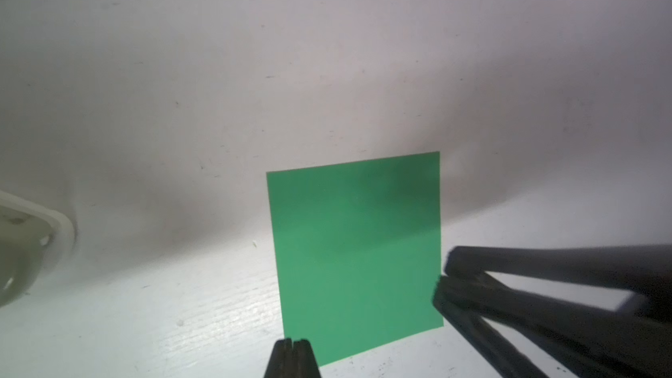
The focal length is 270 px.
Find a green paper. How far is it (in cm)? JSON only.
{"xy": [355, 215], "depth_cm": 16.7}
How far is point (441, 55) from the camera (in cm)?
17.2
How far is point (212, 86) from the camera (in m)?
0.135
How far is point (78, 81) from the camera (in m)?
0.119
